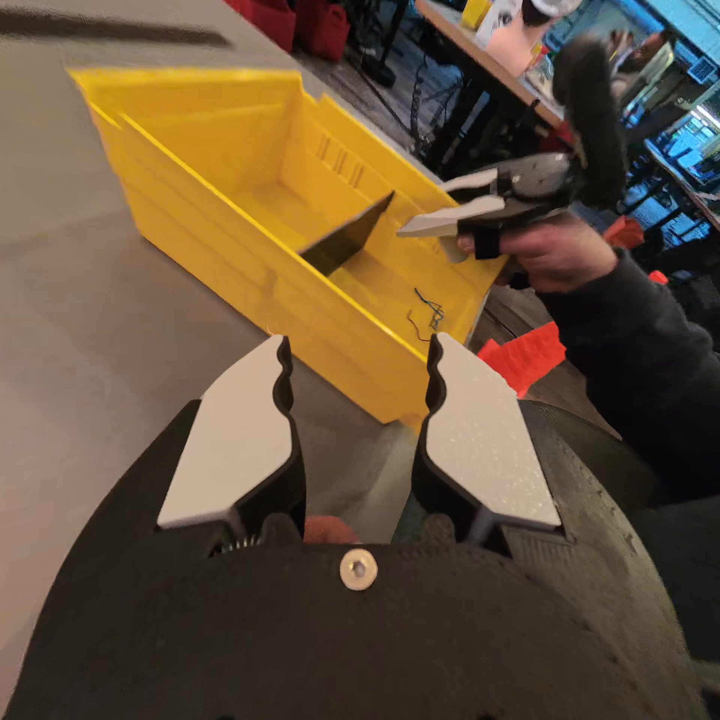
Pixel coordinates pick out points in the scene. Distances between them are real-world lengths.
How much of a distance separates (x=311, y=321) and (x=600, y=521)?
0.585ft

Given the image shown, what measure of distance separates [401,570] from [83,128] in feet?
1.441

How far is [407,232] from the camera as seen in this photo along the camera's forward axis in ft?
1.000

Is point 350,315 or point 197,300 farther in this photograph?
point 197,300

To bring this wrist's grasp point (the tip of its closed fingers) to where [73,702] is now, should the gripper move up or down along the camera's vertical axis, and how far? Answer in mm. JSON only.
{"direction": "down", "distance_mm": 53}

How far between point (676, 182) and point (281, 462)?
5139mm

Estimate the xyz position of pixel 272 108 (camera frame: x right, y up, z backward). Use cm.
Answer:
(-8.4, 24.4, -29.2)

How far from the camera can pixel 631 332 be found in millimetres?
287

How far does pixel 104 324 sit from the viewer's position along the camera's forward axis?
0.694ft

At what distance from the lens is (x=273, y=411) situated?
0.277ft

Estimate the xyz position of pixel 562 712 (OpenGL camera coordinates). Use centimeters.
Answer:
(2.4, -4.2, -3.6)

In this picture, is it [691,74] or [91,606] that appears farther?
[691,74]

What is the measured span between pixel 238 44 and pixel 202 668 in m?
0.760

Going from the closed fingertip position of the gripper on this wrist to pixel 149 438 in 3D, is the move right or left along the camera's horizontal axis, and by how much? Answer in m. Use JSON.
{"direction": "left", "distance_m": 0.133}

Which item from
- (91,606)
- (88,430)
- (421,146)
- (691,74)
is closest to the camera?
(91,606)

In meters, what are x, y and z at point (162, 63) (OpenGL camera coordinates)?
(-0.255, 0.383, -0.390)

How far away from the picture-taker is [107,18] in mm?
387

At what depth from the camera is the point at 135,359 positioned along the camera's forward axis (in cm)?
20.9

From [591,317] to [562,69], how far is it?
205mm

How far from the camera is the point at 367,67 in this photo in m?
2.934

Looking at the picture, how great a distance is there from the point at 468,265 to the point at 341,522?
281 millimetres

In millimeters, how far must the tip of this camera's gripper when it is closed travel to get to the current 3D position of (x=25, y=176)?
313

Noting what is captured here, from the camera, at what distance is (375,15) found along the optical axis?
128.31 inches

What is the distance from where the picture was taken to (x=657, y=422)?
0.990 feet

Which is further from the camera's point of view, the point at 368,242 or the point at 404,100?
the point at 404,100

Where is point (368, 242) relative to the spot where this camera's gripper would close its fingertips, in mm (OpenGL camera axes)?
(9, 132, -221)

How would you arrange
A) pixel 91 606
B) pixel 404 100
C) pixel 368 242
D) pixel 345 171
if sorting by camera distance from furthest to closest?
pixel 404 100
pixel 368 242
pixel 345 171
pixel 91 606
